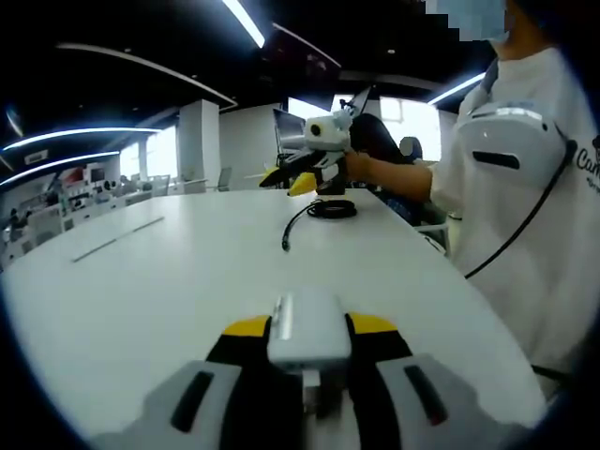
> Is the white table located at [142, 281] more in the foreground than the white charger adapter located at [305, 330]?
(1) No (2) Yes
(1)
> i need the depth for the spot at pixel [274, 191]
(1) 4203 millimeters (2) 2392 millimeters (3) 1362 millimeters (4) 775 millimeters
(4)
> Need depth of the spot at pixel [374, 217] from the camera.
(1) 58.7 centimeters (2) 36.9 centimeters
(2)
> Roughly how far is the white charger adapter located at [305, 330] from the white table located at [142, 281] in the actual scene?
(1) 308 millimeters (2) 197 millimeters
(2)
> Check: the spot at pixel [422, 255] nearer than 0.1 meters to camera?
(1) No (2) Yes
(1)
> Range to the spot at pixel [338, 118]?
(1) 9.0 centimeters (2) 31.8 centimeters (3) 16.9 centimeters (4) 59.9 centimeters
(2)
